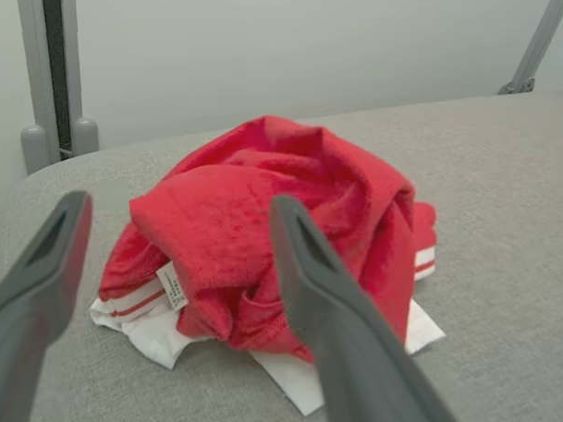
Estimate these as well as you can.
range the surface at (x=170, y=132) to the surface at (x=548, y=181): 54.6 centimeters
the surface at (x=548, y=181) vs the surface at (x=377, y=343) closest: the surface at (x=377, y=343)
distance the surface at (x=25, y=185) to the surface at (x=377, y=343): 39.8 centimeters
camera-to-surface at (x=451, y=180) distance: 43.9 centimeters
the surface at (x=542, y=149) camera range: 52.2 centimeters
